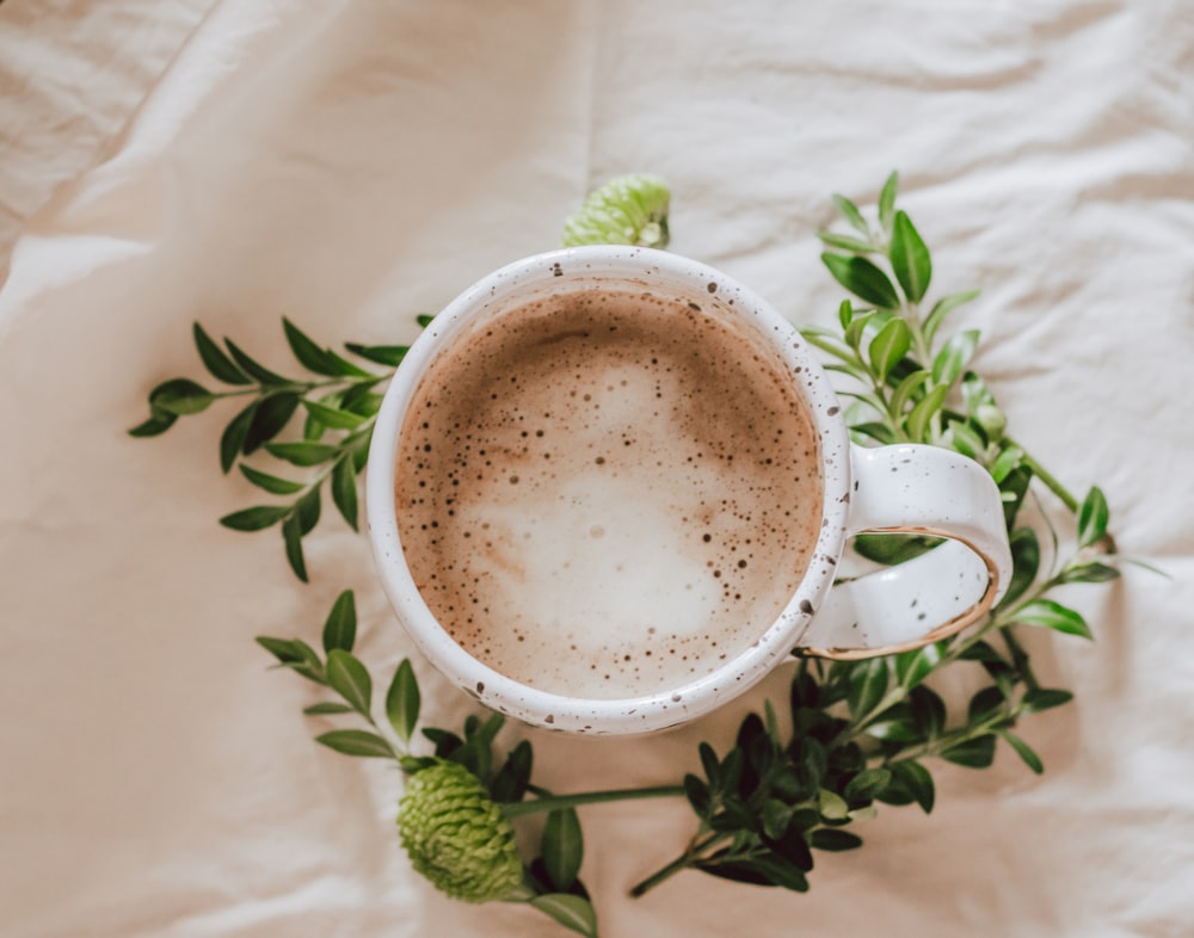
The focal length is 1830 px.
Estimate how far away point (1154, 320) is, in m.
0.408
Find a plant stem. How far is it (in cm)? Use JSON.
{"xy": [589, 800], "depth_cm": 38.7}
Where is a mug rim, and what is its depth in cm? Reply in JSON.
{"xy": [674, 696], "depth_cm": 32.6}
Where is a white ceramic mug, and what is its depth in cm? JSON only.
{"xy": [844, 513], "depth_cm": 32.9}
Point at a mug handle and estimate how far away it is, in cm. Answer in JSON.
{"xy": [928, 575], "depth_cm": 35.6}
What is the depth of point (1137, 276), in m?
0.410
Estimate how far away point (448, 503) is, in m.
0.350
